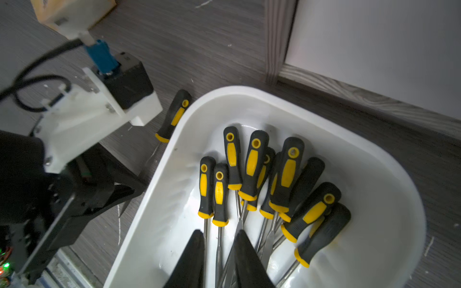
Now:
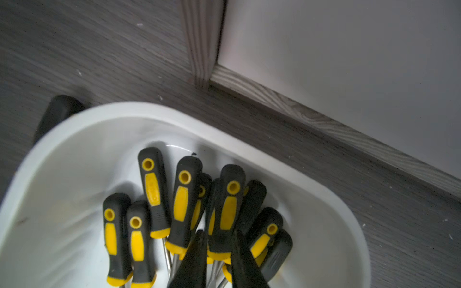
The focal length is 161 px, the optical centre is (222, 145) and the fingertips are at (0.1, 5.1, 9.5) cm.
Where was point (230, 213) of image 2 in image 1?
[289, 173]
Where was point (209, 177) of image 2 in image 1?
[273, 151]
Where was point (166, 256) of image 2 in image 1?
[237, 207]
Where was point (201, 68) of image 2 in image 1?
[273, 66]
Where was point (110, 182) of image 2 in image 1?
[205, 148]
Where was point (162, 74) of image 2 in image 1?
[242, 76]
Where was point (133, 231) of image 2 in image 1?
[217, 181]
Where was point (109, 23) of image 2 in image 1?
[211, 48]
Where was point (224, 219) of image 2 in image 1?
[284, 178]
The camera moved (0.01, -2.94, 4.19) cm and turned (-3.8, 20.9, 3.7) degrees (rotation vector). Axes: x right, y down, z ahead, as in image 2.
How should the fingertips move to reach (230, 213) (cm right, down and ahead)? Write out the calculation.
Same point in image 1: (289, 173)
Lens distortion: small
With the camera's turn undone = (289, 173) rotated by (3.8, -20.9, -3.7) degrees = (228, 158)
Shift in y = 158 − 213 = -55 px
Pixels from centre = 158 − 145 = 13 px
Depth = (focal length × move down − pixels from centre × move ahead) ÷ shift = (161 × (-2.94) − 13 × 4.19) ÷ (-55) = (-473.34 − 54.47) ÷ (-55) = -527.81 ÷ (-55) = 9.6 cm
Right of the camera ≈ 0.5 cm
Down from the camera ≈ 3.8 cm
Offset = (right, down, depth) − fingertips = (0.5, 3.8, 9.6) − (0.1, 5.1, 9.5) = (0.4, -1.3, 0.1) cm
Between the fingers? maybe
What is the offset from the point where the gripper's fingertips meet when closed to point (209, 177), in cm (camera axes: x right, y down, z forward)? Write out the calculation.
Same point in image 1: (273, 151)
Lens distortion: small
With the camera's turn undone = (273, 151) rotated by (3.8, -20.9, -3.7) degrees = (213, 139)
Shift in y = 139 − 177 = -38 px
Pixels from centre = 139 − 145 = -6 px
Depth = (focal length × move down − pixels from centre × move ahead) ÷ shift = (161 × (-2.94) − (-6) × 4.19) ÷ (-38) = (-473.34 − (-25.14)) ÷ (-38) = -448.2 ÷ (-38) = 11.8 cm
Right of the camera ≈ -0.9 cm
Down from the camera ≈ 2.2 cm
Offset = (right, down, depth) − fingertips = (-0.9, 2.2, 11.8) − (0.1, 5.1, 9.5) = (-1.0, -2.9, 2.3) cm
Between the fingers? no
